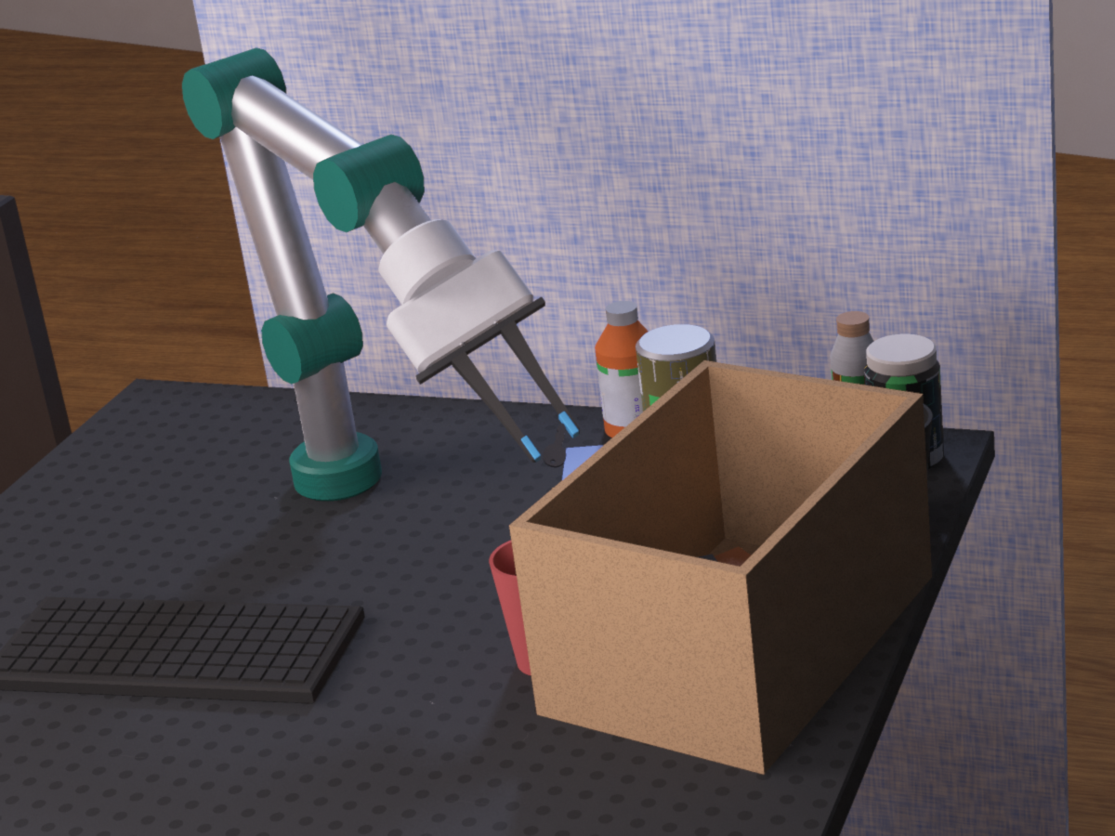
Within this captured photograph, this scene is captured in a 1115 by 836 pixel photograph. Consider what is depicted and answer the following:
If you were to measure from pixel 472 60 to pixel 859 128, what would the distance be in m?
0.43

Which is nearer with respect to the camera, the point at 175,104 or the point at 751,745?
the point at 751,745

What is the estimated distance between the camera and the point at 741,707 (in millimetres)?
1595

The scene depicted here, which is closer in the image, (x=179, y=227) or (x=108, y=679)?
(x=108, y=679)

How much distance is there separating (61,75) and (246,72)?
14.416 ft

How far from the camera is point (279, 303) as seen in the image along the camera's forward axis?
2020 millimetres

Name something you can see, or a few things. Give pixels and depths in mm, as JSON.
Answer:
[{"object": "bottle", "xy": [619, 366], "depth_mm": 2085}]

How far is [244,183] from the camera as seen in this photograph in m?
1.99

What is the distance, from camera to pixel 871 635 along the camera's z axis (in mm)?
1741

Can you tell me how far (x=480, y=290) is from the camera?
5.972ft

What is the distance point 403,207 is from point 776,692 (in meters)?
0.53

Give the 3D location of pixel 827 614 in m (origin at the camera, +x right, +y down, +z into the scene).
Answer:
(0.204, 0.149, 1.664)

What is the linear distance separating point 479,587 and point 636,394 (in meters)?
0.29

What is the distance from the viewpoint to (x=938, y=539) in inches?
74.18

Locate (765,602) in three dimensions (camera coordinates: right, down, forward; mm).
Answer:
(148, 132, 1570)

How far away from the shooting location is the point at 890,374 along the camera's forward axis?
1.95 meters

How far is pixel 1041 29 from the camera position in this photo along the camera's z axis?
7.040 feet

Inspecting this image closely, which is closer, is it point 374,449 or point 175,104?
point 374,449
